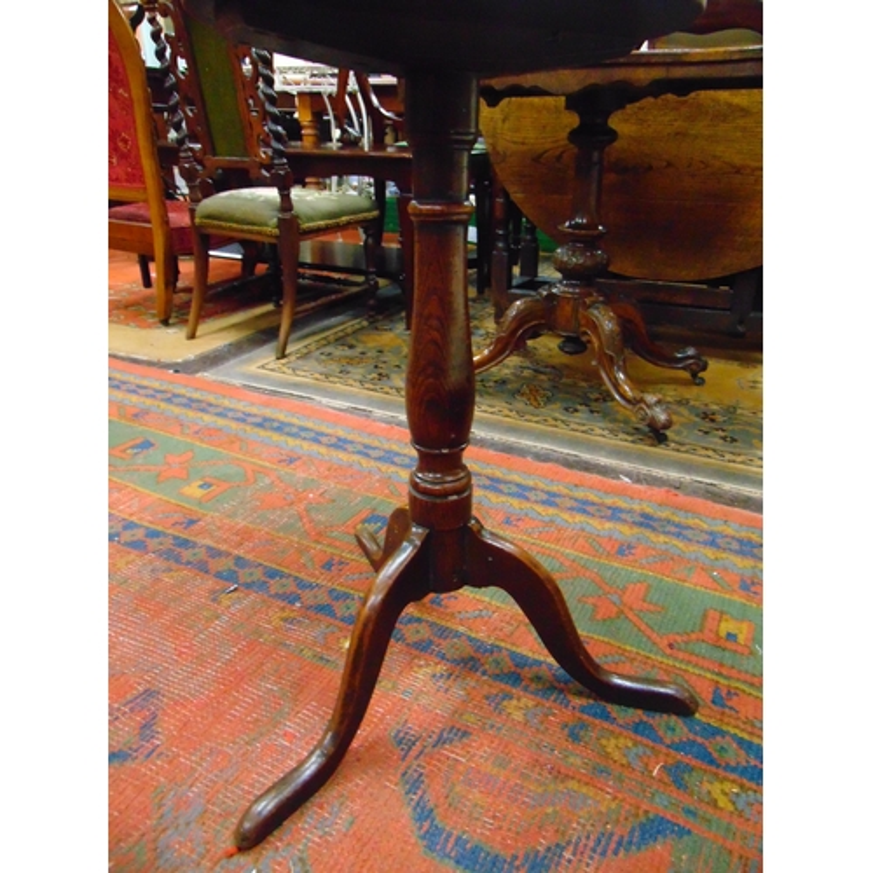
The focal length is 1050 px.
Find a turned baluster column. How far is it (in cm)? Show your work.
Pixel: (442, 311)
Opposite edges: (442, 74), (442, 587)
Size in the image = 587 - 74 = 513 px
Physical size ≈ 49.0 cm
Distance = focal length × physical size / size in the image = 1050 × 49.0 / 513 = 100.3 cm
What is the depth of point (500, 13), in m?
0.894
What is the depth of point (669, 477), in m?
1.403
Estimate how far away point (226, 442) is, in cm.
148.9
